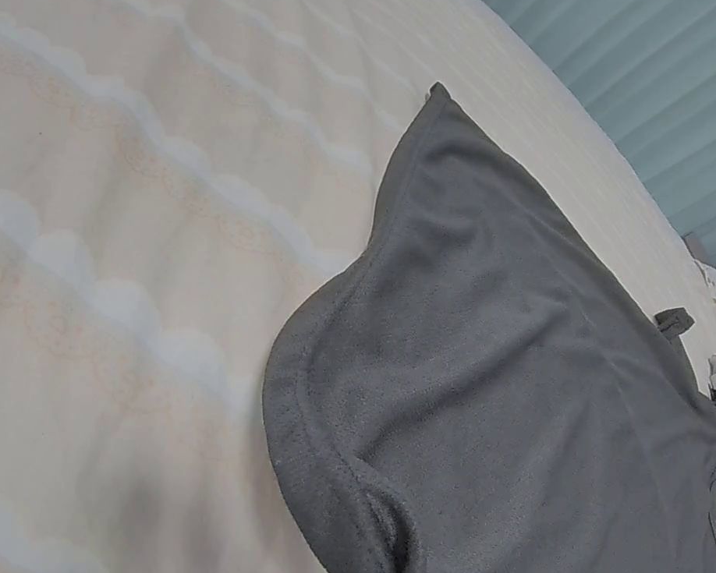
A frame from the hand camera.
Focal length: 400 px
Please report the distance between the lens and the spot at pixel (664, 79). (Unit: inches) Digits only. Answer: 48.1
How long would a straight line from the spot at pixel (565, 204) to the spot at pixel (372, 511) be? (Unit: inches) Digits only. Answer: 18.4
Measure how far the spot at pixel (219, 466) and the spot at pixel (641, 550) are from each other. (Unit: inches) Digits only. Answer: 11.5
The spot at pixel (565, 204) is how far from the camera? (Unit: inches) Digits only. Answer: 18.0
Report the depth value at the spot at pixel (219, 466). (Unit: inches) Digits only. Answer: 4.5
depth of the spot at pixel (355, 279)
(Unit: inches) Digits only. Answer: 7.1
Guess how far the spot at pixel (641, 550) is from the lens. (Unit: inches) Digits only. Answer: 8.1
